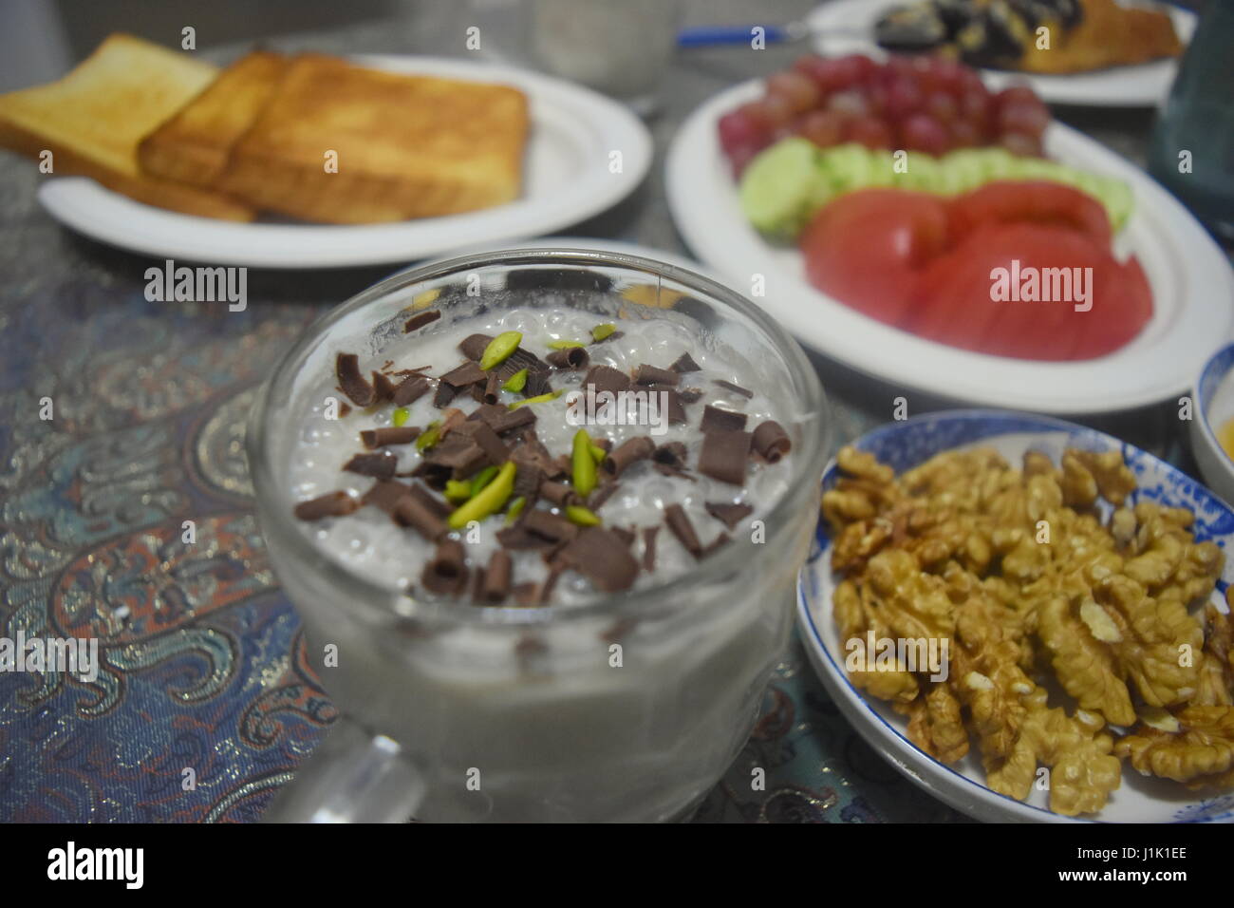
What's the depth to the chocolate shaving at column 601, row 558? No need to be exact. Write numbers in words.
Twenty-two centimetres.
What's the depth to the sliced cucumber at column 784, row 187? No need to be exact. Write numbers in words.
Thirty-nine centimetres.
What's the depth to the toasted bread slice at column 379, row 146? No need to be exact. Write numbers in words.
Forty-one centimetres.
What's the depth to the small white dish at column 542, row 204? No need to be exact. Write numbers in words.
Thirty-eight centimetres.
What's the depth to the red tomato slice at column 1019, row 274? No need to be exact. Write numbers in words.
Thirty-four centimetres.
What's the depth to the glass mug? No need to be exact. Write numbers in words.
Twenty-one centimetres.
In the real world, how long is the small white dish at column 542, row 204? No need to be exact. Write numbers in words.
Eighteen centimetres.
